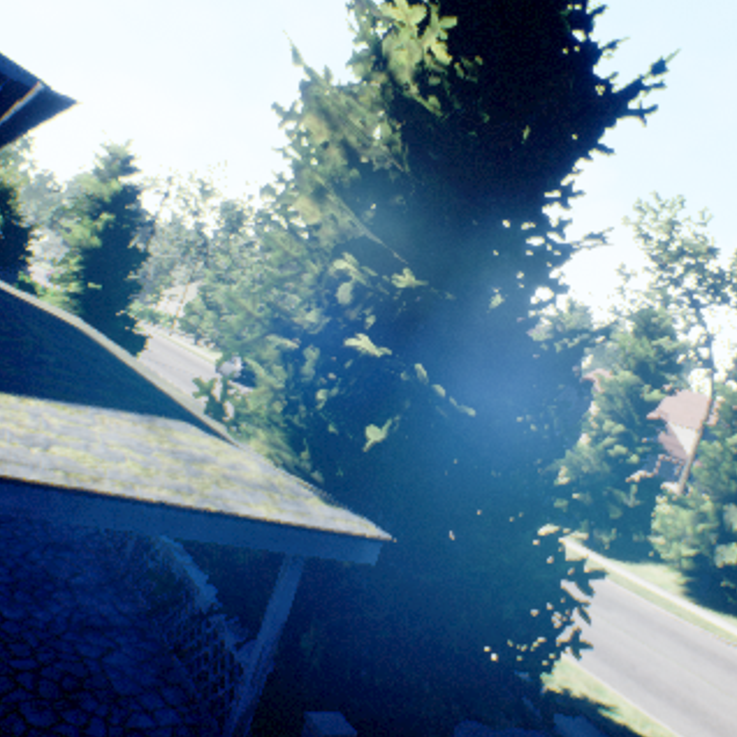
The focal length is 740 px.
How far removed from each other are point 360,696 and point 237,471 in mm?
4050

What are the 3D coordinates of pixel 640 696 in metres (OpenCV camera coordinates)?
(5.73, 6.75, 15.72)

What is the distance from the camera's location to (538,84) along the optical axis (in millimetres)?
9808

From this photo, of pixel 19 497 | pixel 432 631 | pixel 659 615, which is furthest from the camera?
pixel 659 615

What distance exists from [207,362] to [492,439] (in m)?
54.8

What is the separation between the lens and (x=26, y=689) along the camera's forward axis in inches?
367

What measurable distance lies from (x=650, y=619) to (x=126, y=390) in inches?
746

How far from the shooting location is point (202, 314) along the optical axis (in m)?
79.0

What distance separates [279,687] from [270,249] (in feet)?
21.0

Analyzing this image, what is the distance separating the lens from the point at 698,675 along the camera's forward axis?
18.5 m

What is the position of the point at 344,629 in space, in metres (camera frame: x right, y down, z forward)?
(-0.27, 3.47, 10.49)

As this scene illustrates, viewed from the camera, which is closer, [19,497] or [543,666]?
[19,497]

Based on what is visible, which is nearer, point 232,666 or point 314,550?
point 314,550

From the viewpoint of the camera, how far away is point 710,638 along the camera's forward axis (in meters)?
22.8

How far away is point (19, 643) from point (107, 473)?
14.0 feet

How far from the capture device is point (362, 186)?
9453 mm

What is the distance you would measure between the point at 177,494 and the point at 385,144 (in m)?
5.33

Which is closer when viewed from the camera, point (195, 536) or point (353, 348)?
point (195, 536)

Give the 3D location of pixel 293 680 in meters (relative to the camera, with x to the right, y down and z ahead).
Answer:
(-1.06, 4.59, 11.73)

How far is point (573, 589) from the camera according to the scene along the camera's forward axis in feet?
76.9

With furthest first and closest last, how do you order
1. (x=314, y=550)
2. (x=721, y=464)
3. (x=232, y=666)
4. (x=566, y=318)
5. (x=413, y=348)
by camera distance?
(x=566, y=318) > (x=721, y=464) > (x=413, y=348) > (x=232, y=666) > (x=314, y=550)

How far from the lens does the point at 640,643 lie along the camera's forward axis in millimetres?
19728

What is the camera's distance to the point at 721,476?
89.9 ft
